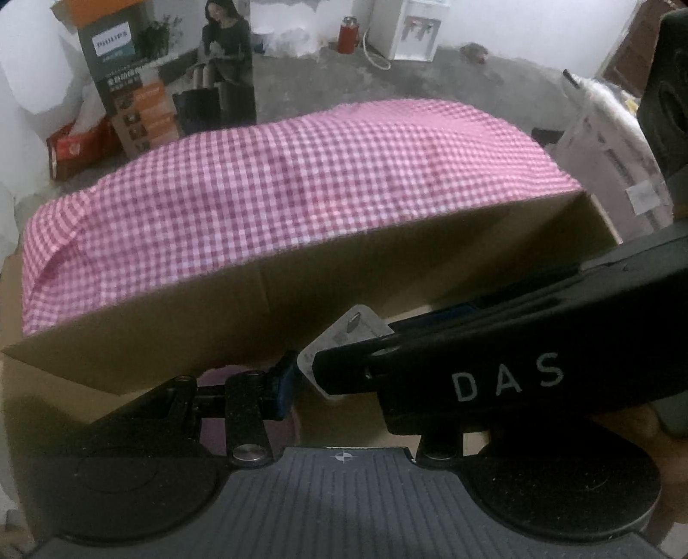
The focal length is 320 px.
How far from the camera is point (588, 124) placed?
41.1cm

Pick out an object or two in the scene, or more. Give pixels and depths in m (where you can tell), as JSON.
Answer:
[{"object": "cardboard box", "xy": [171, 318], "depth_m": 0.110}, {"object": "white charger", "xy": [344, 339]}]

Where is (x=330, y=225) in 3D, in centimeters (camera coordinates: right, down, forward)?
(-1.1, -4.6, 24.0)

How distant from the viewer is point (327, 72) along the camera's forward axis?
3.494ft

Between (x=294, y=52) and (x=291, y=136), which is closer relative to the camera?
(x=291, y=136)

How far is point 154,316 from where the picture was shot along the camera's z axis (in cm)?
10.4

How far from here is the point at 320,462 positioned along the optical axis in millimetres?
61

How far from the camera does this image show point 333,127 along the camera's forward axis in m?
0.256

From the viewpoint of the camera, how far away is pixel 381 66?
1138mm

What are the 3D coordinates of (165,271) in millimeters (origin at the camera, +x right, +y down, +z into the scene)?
(-129, -10, 205)

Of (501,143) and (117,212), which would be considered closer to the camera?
(117,212)

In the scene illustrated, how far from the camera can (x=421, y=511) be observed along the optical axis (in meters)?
0.046

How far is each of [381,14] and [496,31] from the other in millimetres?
775

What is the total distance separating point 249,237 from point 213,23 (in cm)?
71.5

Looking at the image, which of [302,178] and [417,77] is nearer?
[302,178]

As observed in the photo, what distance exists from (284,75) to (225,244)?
3.674ft

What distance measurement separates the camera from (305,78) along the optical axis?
3.372 feet

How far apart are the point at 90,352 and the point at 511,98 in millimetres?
1729
